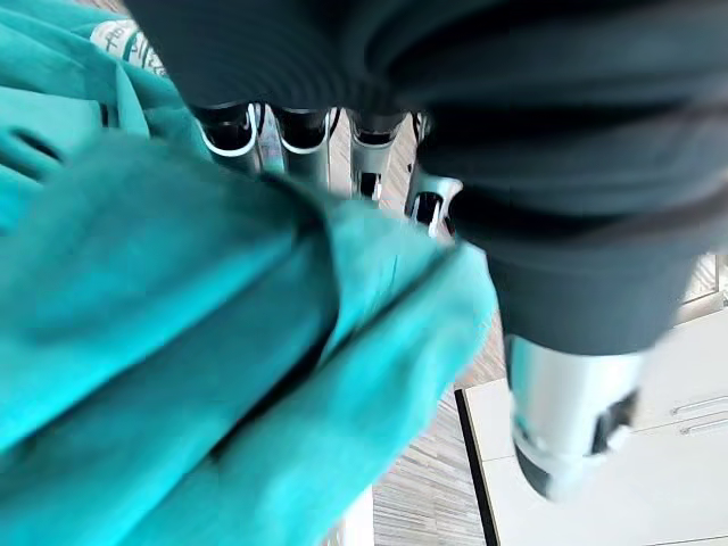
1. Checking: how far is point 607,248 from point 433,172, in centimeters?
3.4
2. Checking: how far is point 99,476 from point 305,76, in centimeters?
9.3
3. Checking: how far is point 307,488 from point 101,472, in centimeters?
4.3
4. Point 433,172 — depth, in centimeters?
7.0
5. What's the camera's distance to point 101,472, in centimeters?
7.4
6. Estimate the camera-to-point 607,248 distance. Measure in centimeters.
6.1
